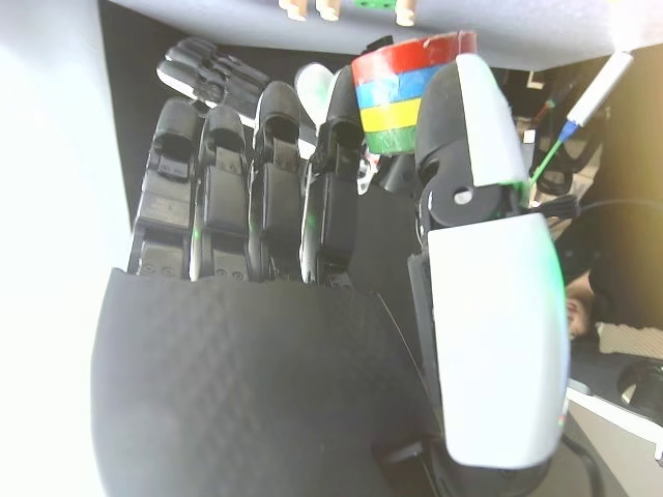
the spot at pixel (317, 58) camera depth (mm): 624
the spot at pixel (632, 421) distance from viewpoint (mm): 416
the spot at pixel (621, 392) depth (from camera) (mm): 432
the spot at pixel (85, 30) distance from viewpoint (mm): 393
